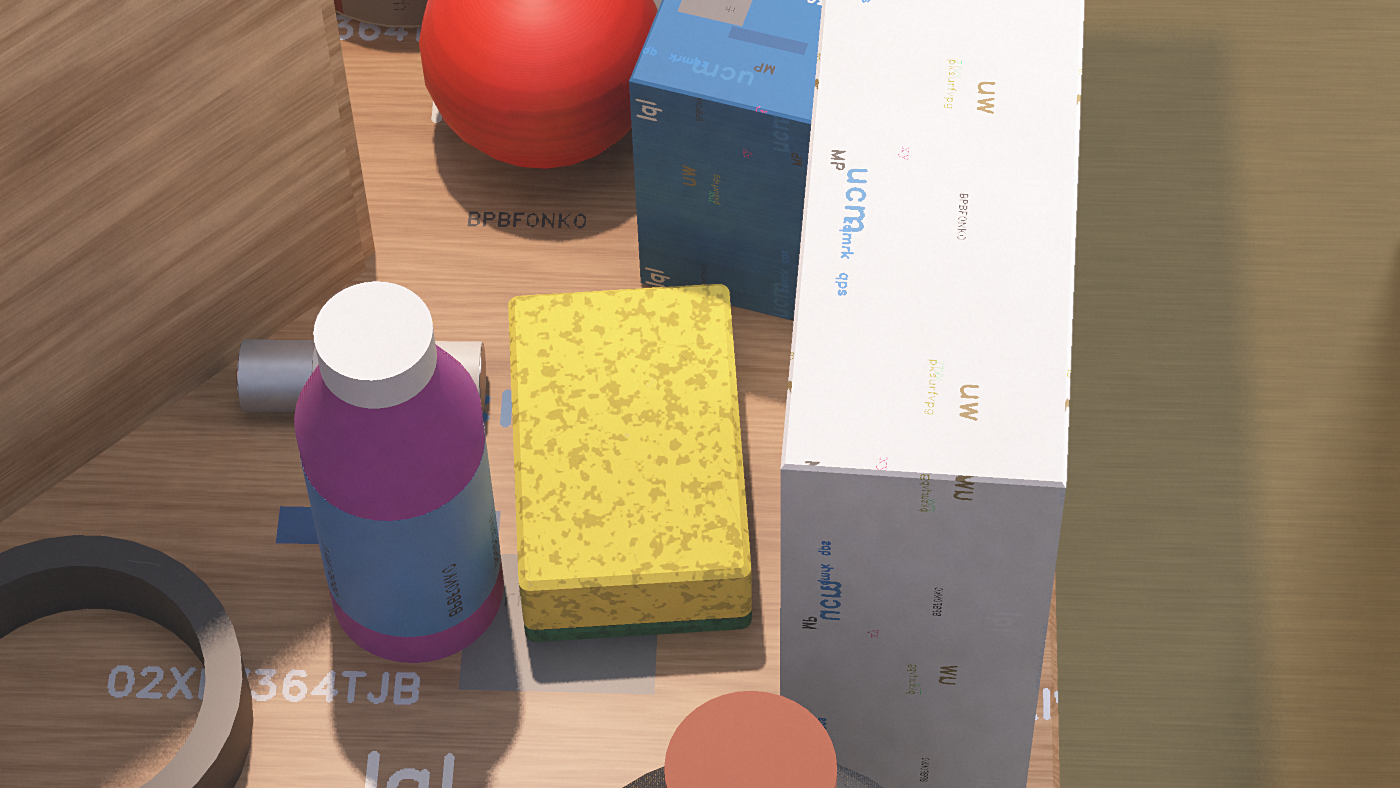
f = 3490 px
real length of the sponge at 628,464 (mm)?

101 mm

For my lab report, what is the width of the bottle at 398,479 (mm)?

48 mm

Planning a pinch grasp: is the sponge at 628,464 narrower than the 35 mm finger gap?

no

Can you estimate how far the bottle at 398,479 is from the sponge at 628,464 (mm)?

94 mm

